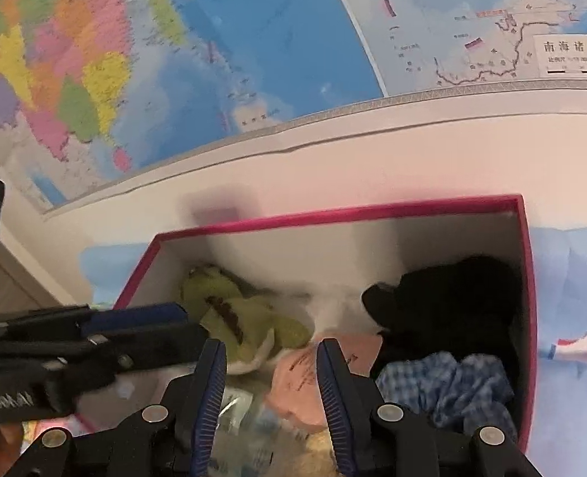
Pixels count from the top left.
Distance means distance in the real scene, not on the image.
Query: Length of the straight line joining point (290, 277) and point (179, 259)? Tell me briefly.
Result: Straight line: 11.2 cm.
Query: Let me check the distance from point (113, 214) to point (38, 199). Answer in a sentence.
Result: My estimate is 30.4 cm.
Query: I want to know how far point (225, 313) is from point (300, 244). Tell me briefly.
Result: About 6.8 cm.
